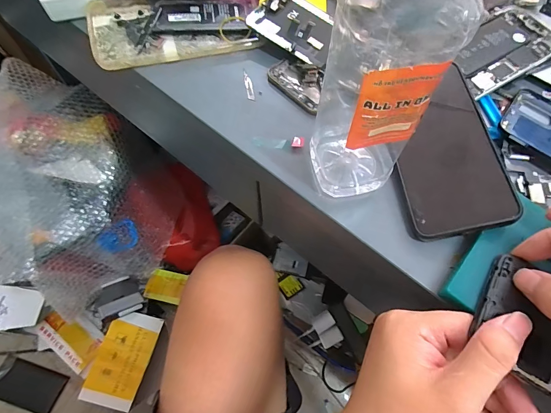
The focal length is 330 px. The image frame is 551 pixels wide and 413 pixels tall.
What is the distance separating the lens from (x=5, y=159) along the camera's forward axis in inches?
24.54

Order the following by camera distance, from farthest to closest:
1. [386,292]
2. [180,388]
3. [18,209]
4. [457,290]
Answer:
[18,209] → [386,292] → [180,388] → [457,290]

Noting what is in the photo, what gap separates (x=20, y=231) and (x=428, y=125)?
682 millimetres

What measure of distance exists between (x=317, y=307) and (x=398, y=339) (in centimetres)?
51.7

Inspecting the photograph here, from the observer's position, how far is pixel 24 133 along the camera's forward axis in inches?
24.17

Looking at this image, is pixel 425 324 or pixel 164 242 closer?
pixel 425 324

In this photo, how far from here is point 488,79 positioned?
0.980 feet

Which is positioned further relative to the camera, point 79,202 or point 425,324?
point 79,202

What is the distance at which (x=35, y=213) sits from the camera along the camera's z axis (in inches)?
24.43

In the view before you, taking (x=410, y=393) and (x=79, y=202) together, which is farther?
(x=79, y=202)

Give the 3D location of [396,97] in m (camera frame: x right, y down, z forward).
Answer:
(0.062, -0.056, 0.163)

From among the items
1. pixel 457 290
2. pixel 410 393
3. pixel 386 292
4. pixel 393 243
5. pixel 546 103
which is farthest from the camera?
pixel 386 292

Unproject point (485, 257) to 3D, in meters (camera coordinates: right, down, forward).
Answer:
(0.151, 0.036, 0.224)

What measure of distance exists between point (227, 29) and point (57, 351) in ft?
2.912

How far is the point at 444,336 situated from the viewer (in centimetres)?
20.0

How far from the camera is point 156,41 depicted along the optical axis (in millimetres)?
324

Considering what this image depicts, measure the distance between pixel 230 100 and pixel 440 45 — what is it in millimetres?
212

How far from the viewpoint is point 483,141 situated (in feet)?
0.816

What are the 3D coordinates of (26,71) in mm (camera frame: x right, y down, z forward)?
(-493, -270, 706)

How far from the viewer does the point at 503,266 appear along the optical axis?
0.698 ft

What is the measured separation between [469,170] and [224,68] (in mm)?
238

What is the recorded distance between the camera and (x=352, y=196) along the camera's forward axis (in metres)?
0.262

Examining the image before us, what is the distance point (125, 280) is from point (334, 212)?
811mm
